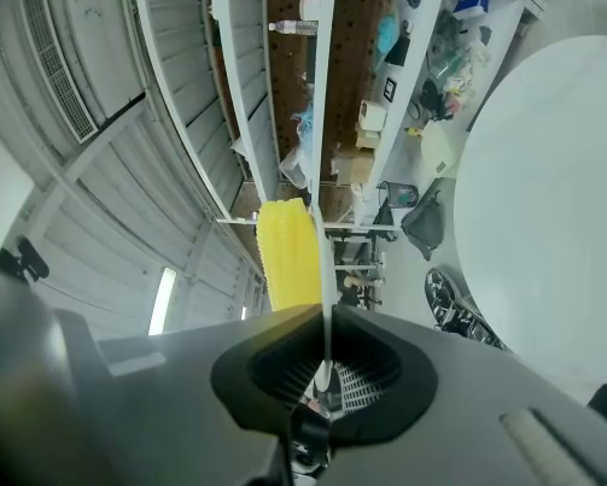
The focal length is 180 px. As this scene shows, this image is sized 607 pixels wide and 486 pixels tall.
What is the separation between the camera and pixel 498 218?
0.693 feet

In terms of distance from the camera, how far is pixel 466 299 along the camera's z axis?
775 mm

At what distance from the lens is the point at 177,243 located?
2.31 meters

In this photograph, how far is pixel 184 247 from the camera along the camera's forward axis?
7.986 feet

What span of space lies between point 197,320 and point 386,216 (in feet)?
10.64

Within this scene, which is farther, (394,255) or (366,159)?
(394,255)

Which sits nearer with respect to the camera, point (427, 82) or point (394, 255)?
point (427, 82)

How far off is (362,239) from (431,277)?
60.63 inches

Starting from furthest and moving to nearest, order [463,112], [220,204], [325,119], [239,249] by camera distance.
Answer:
[239,249]
[220,204]
[325,119]
[463,112]

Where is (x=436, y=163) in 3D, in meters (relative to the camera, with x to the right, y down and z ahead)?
(0.631, -0.371, 0.677)

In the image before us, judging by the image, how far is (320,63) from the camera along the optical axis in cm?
54.1

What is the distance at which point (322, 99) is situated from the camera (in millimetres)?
692

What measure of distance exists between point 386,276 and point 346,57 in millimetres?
2335

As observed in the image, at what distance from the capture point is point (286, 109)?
1267 millimetres

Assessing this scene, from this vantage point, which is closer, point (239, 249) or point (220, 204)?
point (220, 204)

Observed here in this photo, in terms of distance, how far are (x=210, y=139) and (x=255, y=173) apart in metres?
0.51

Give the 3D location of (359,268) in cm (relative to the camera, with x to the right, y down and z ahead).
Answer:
(77.5, 37.0, 250.4)

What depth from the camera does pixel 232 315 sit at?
4081mm

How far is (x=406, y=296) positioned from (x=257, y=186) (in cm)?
173.4

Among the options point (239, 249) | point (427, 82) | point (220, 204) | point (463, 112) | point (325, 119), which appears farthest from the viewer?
point (239, 249)

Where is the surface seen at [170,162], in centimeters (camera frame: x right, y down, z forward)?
(-167.7, -93.1, 191.1)

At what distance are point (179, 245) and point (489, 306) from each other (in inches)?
115.16

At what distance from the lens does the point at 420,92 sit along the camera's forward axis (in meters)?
0.87
